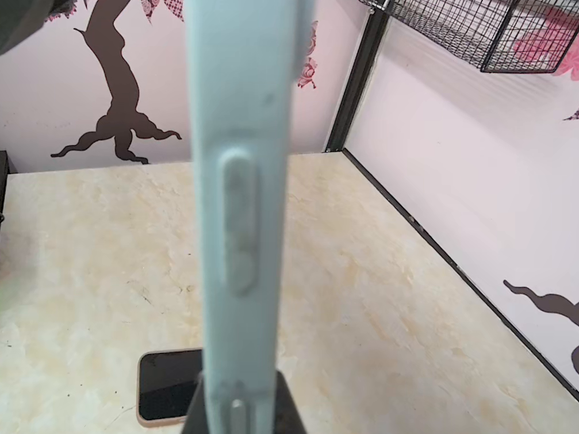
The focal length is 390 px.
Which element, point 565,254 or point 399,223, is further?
point 399,223

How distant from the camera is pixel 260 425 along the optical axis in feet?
0.215

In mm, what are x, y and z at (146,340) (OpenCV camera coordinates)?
(-177, 140, 472)

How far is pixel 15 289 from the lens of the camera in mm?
465

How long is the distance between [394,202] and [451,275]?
194mm

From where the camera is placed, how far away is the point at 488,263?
0.725m

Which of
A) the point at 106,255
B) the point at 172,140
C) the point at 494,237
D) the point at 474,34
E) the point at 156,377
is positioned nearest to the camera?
the point at 156,377

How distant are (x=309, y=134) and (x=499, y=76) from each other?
421 millimetres

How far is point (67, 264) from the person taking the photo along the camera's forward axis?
20.14 inches

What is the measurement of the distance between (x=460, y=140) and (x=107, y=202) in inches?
24.86

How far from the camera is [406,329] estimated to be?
0.602 metres

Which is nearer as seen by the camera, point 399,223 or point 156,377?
point 156,377

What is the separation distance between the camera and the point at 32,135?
650 mm

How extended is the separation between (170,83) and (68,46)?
0.188 metres

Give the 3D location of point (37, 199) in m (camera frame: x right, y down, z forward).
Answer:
(-0.408, -0.026, 0.579)

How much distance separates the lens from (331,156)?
92.4 cm

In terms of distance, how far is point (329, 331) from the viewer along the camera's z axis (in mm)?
560

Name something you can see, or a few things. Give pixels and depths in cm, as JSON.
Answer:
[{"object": "pale blue phone case", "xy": [246, 84], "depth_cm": 3.7}]
